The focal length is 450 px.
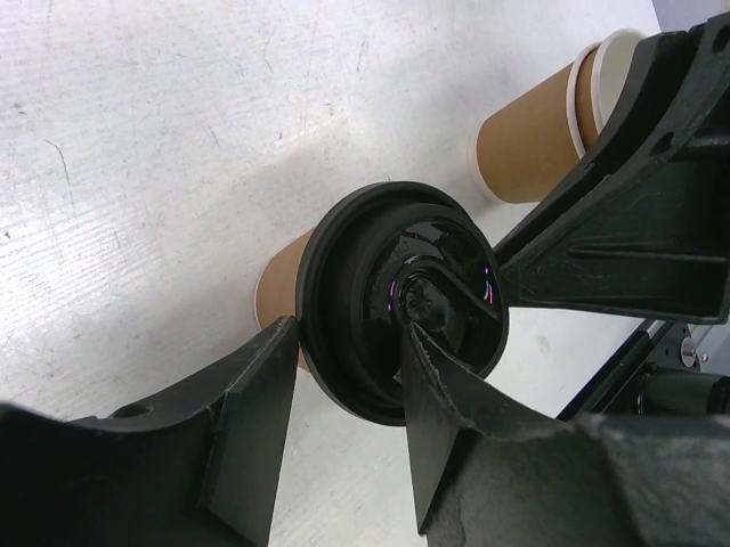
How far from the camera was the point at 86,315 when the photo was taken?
19.4 centimetres

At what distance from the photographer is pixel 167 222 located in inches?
8.38

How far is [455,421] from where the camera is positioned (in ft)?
0.226

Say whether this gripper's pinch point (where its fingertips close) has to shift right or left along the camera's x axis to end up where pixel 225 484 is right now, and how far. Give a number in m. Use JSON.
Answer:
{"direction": "left", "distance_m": 0.018}

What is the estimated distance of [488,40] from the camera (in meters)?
0.330

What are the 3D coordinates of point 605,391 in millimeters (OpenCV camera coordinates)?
(205, 95, 375)

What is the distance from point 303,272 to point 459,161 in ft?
0.651

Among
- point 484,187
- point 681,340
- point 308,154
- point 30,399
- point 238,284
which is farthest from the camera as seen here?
point 681,340

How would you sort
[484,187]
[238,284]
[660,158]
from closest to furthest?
[660,158] → [238,284] → [484,187]

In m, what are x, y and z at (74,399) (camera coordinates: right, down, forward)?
(-0.124, 0.052, 0.191)

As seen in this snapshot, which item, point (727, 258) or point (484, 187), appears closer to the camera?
point (727, 258)

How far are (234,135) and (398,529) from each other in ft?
0.807

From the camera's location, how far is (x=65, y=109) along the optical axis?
7.65 inches

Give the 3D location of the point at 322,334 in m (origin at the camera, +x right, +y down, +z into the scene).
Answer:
(-0.013, 0.018, 0.147)

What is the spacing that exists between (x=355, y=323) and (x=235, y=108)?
152 millimetres

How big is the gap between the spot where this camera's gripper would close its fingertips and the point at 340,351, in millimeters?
8

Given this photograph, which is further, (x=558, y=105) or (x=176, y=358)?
(x=558, y=105)

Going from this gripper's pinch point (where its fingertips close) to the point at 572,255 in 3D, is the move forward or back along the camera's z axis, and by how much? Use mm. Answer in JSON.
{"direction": "forward", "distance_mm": 23}

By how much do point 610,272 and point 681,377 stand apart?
0.893 ft

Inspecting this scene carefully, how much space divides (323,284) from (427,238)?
4.0 centimetres

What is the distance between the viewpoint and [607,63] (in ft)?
0.739

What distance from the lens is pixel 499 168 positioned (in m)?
0.299

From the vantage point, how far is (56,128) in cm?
19.2

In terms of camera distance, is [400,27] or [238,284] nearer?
[238,284]

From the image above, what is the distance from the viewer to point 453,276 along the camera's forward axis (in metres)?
0.159

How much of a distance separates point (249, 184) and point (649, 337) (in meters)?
0.391

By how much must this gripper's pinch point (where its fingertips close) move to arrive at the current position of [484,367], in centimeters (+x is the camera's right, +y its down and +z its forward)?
(5.0, 1.5, 1.5)
